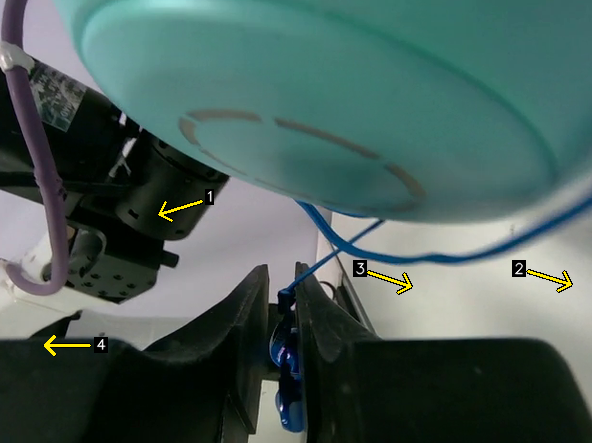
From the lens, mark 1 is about 21.7 cm away.
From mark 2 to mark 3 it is 16.7 cm.
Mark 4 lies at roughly 3.4 cm from the camera.
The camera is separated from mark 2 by 15.6 cm.
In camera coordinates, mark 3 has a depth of 32.0 cm.
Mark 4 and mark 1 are 19.3 cm apart.
